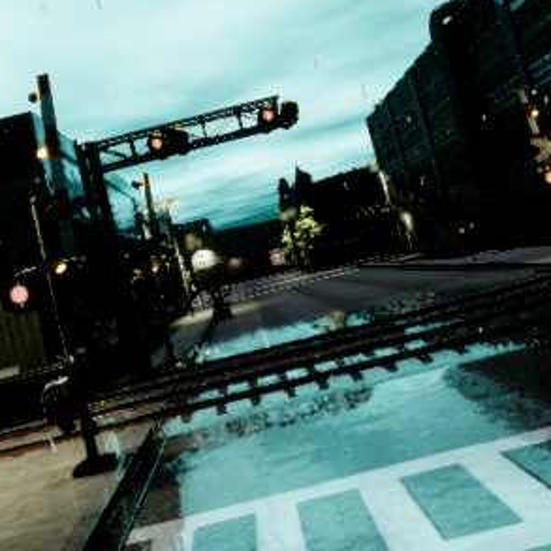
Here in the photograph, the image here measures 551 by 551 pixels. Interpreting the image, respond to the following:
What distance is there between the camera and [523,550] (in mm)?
6187

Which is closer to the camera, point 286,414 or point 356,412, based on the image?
point 356,412

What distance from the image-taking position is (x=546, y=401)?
10.2 meters

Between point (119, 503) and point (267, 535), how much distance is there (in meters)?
3.24

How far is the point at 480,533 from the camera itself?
6662 millimetres

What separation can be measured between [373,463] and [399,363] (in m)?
5.54

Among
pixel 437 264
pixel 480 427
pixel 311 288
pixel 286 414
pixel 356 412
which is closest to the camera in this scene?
pixel 480 427

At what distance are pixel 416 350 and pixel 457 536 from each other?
811cm

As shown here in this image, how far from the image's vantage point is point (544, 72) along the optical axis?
99.6 feet

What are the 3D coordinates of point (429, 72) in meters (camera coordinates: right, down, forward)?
(11.15, -15.10, 44.23)

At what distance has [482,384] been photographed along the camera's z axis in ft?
39.2

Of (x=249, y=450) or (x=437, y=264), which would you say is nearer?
(x=249, y=450)

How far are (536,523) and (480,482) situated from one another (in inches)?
48.5

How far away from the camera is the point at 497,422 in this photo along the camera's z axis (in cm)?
976

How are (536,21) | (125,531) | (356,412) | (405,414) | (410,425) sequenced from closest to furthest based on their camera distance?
1. (125,531)
2. (410,425)
3. (405,414)
4. (356,412)
5. (536,21)

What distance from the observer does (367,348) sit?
16630 mm

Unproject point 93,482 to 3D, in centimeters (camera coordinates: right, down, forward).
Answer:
(-321, 354, 1055)

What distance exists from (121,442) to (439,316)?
1068 cm

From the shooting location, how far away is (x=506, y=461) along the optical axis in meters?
8.26

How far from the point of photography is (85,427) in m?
11.3

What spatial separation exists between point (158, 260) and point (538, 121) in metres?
21.3

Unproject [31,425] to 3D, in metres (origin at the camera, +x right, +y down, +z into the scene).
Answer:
(-7.20, 4.33, 17.46)
